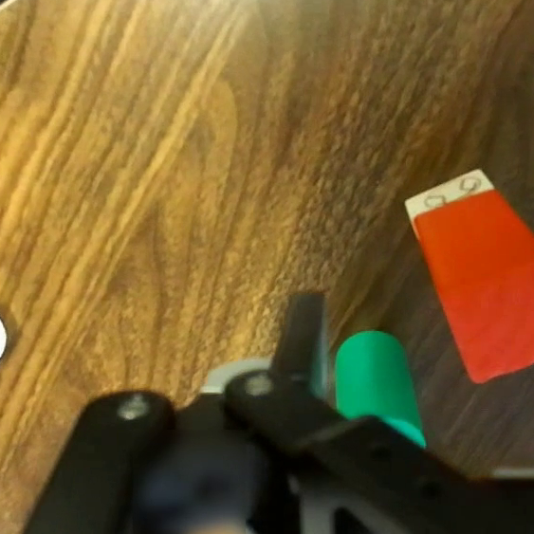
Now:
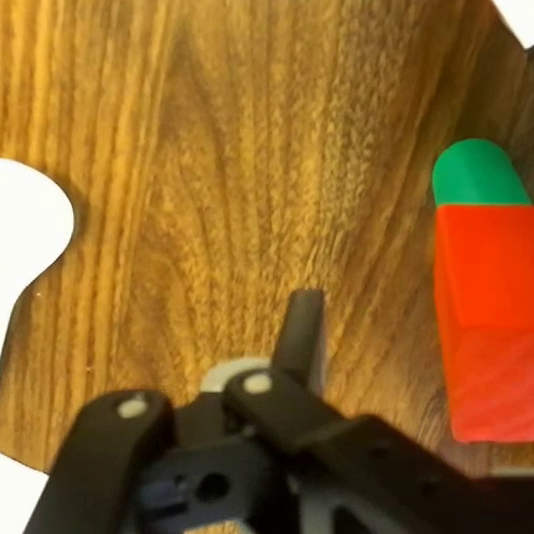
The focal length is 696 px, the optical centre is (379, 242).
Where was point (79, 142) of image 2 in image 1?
[28, 279]
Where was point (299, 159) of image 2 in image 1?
[231, 332]
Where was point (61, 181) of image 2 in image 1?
out of view
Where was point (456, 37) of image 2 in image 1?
[390, 263]
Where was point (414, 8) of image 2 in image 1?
[360, 233]
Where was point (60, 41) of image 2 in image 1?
[38, 193]
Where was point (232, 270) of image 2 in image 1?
hidden
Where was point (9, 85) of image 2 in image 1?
out of view
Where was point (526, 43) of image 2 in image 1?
hidden
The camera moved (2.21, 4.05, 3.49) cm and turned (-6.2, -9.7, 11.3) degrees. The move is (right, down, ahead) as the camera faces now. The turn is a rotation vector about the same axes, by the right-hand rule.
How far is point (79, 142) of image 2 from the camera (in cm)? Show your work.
Same point in image 1: (28, 279)
Lens distortion: small
With the camera's turn undone = (28, 279) rotated by (6.2, 9.7, -11.3) degrees = (172, 256)
Disparity in y = 256 - 142 = 114 px
Pixels from centre = 256 - 242 = 14 px
Depth = (focal length × move down - pixels from centre × move ahead) / disparity = (696 × 4.05 - 14 × 3.49) / 114 = (2818.8 - 48.86) / 114 = 2769.94 / 114 = 24.3 cm
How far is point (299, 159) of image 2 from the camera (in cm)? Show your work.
Same point in image 1: (231, 332)
Lens distortion: small
With the camera's turn undone = (231, 332) rotated by (6.2, 9.7, -11.3) degrees = (364, 270)
Disparity in y = 270 - 159 = 111 px
Pixels from centre = 270 - 242 = 28 px
Depth = (focal length × move down - pixels from centre × move ahead) / disparity = (696 × 4.05 - 28 × 3.49) / 111 = (2818.8 - 97.72) / 111 = 2721.08 / 111 = 24.5 cm
